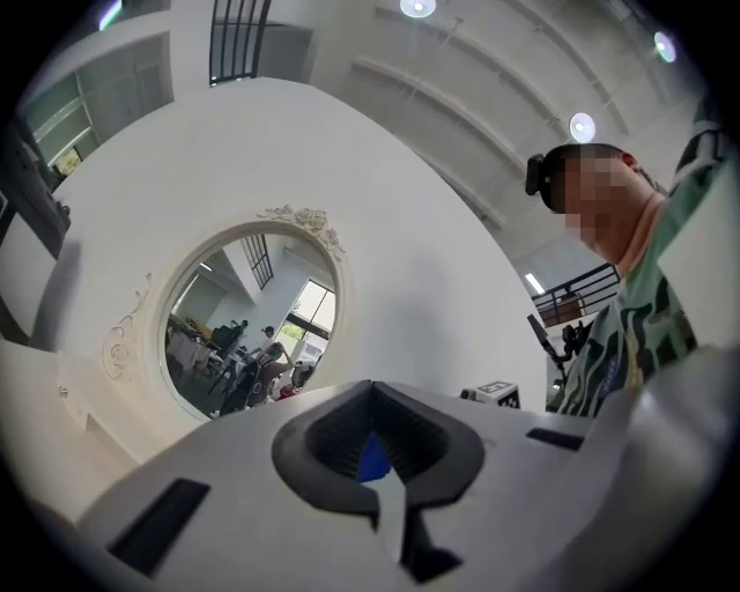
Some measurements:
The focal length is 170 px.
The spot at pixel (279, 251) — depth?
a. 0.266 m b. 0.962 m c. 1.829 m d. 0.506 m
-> d.
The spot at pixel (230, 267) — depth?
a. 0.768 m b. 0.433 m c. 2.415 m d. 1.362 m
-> b.
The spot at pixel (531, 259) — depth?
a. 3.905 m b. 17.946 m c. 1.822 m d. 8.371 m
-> a.
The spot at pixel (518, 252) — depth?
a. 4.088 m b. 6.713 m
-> a.
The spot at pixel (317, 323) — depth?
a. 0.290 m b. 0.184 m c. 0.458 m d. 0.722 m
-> c.
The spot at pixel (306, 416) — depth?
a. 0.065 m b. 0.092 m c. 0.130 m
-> a.
